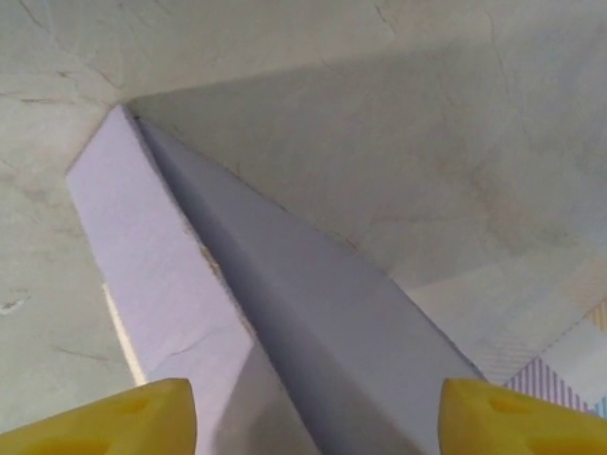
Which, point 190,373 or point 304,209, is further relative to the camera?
point 304,209

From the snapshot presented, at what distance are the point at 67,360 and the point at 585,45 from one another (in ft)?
0.97

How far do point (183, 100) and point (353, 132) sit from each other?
8.0 centimetres

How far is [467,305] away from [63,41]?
14.30 inches

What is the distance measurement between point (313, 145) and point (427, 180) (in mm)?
87

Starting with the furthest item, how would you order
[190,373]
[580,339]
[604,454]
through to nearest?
[580,339] → [190,373] → [604,454]

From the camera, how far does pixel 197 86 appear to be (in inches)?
6.74

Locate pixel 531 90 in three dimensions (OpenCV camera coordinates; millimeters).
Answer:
(120, -73, 277)

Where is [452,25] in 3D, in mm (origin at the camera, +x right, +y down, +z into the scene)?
(61, -83, 215)

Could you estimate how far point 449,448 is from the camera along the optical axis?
9.0cm

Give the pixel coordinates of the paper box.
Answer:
(293, 338)

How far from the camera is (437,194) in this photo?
0.960 ft

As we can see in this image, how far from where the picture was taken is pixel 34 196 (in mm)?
166

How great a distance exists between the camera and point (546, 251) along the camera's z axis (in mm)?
448

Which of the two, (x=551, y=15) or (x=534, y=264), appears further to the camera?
(x=534, y=264)

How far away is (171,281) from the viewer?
0.13m

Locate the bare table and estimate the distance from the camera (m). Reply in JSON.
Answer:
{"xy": [525, 121], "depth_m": 0.295}

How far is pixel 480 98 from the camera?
25.8 cm

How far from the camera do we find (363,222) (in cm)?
27.2
